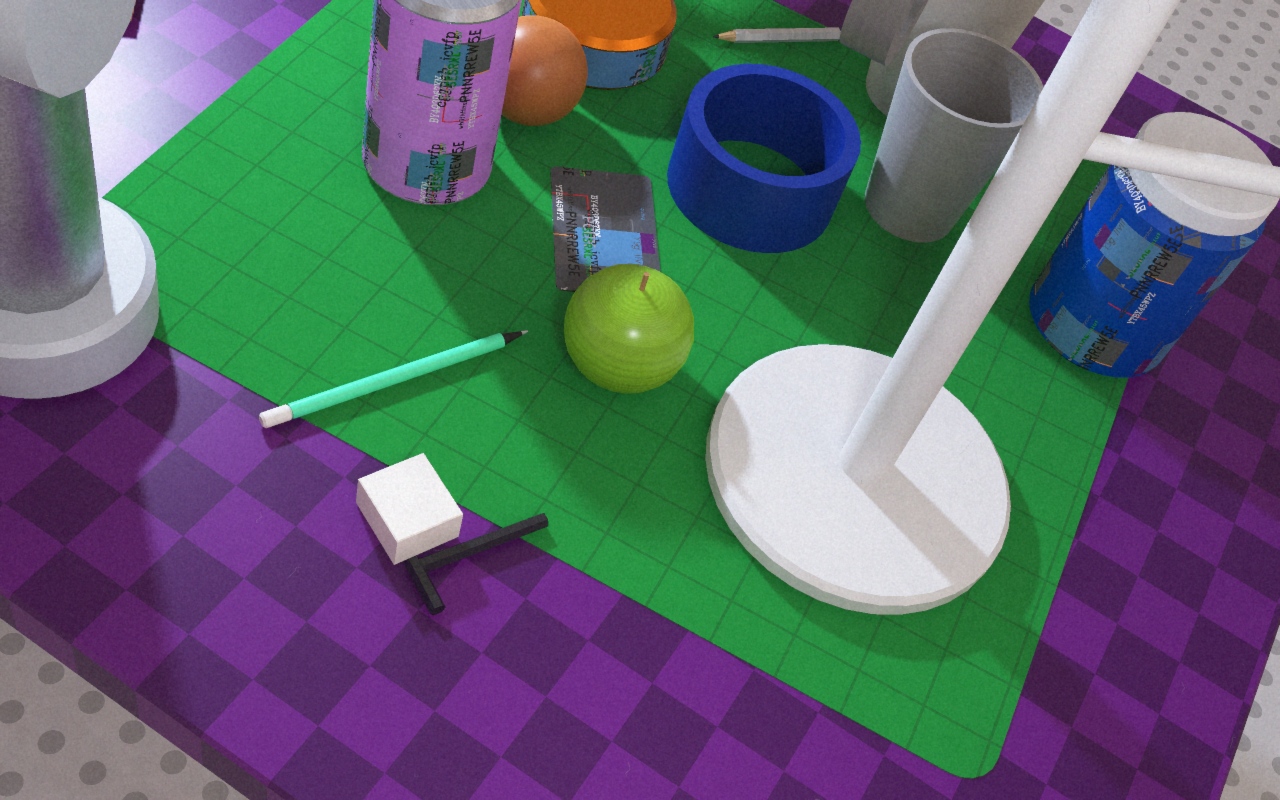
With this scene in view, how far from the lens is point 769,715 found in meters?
0.589

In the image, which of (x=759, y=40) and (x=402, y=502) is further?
(x=759, y=40)

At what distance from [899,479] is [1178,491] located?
157 millimetres

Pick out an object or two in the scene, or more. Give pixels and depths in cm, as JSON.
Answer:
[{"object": "card", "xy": [600, 223], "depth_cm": 73.7}, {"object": "ball", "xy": [544, 72], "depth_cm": 72.9}]

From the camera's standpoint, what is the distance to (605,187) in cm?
75.4

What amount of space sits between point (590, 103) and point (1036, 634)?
37.0cm

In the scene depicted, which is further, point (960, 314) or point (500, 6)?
point (500, 6)

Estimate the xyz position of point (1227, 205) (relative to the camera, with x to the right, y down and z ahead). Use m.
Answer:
(0.269, -0.089, 0.656)

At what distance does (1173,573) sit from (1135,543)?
2.2cm

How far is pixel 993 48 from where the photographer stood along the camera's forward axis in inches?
29.34

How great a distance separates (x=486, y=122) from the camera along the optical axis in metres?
0.688

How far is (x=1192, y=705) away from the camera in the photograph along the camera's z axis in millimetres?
636

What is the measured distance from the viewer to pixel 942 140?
28.12 inches

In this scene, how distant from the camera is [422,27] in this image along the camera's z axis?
630 mm

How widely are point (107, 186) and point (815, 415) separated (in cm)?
35.4

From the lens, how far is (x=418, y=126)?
2.213 feet

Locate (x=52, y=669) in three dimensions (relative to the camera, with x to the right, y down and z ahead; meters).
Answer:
(-0.605, 0.278, 1.478)

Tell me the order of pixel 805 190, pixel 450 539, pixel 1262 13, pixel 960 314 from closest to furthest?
pixel 960 314, pixel 450 539, pixel 805 190, pixel 1262 13
